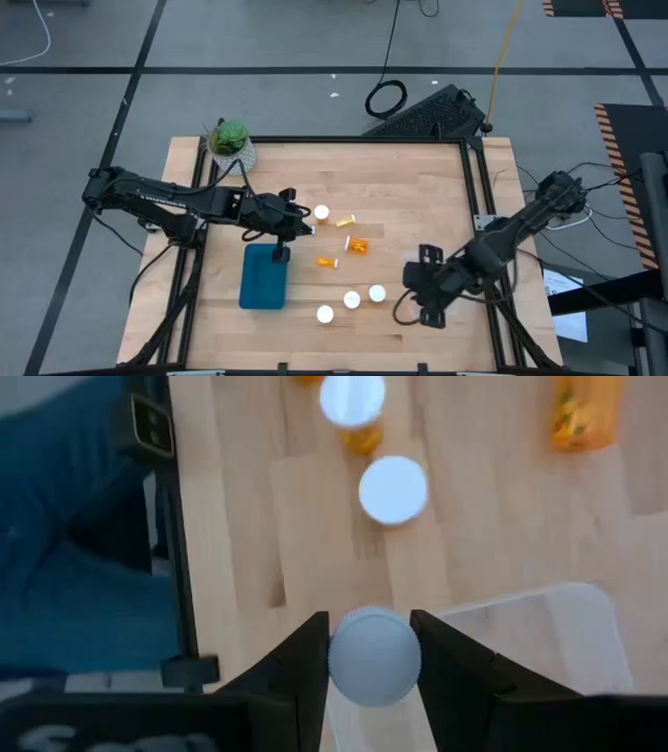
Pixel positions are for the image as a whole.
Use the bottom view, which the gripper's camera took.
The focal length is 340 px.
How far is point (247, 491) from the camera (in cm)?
31.0
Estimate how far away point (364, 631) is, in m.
0.090
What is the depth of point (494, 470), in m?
0.272
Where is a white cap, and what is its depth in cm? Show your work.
Pixel: (374, 674)
Endpoints: (374, 606), (374, 706)
Apparent size = 706 − 606 = 100 px
Physical size ≈ 2.6 cm
Distance = focal length × physical size ÷ apparent size = 340 × 2.6 ÷ 100 = 8.8 cm
